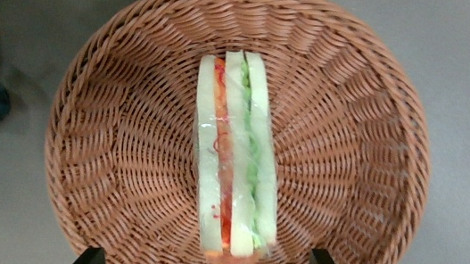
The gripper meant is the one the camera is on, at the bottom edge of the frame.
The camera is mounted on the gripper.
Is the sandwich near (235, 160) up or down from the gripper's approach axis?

It's up.

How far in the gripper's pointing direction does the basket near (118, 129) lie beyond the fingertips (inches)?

5.9in or so.

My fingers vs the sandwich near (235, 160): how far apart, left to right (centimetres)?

1.2cm right, approximately.

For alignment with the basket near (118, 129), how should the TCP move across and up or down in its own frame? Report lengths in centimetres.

Move 9.1cm left and 4.0cm up.

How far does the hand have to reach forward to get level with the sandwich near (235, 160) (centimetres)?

Around 5.9cm to go.

